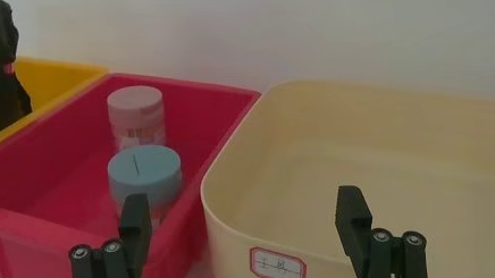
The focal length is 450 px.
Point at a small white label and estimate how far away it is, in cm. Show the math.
Position in the image: (279, 263)
Opposite edges: (250, 259), (306, 275)
Size in the image = sqrt((306 - 250)^2 + (275 - 259)^2) = 58 px
True size ≈ 3.2 cm
Depth = focal length * true size / size in the image = 450 * 3.2 / 58 = 24.8 cm
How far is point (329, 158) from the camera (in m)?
0.456
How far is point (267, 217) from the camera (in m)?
0.385
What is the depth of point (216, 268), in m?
0.285
